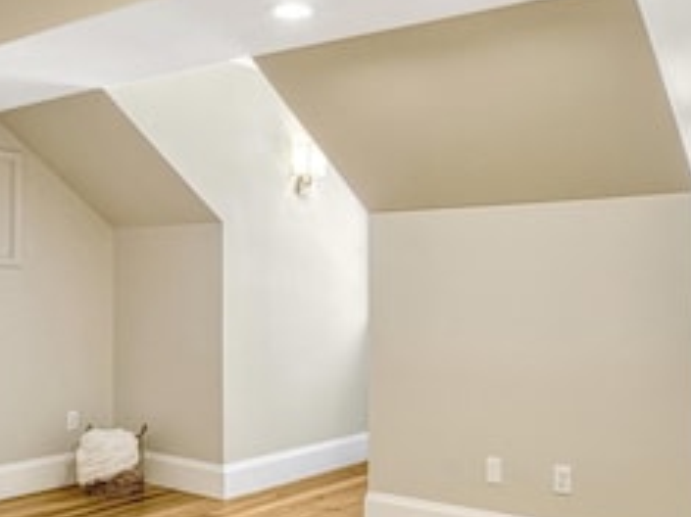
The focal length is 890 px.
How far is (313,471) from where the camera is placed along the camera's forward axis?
5.81 meters

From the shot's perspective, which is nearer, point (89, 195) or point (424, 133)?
point (424, 133)

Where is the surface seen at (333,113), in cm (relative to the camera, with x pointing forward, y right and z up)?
(411, -7, 66)

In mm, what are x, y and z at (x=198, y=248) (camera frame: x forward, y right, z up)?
(5275, -897, 59)

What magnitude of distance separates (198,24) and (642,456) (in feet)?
8.33

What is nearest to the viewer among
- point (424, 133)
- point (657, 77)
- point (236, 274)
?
point (657, 77)

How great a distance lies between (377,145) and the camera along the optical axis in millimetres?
4186

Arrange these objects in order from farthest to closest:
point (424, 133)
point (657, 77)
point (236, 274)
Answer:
point (236, 274) > point (424, 133) > point (657, 77)

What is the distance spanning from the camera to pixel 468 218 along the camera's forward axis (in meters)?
4.36

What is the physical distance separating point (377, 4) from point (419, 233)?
164 cm

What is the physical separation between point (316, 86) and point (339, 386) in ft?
8.78

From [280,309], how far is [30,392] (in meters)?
1.62

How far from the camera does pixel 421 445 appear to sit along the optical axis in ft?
14.7

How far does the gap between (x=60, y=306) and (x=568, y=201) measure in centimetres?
308

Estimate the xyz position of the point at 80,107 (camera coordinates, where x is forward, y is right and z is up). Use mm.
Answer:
(4645, -1422, 805)

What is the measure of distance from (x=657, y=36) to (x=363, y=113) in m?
1.27

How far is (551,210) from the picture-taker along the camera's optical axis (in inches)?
162

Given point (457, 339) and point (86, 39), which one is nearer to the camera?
point (86, 39)

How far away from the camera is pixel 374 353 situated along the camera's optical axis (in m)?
4.64

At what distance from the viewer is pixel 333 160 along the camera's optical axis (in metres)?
4.41

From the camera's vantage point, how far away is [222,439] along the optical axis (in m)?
5.17

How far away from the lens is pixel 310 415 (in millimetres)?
5840
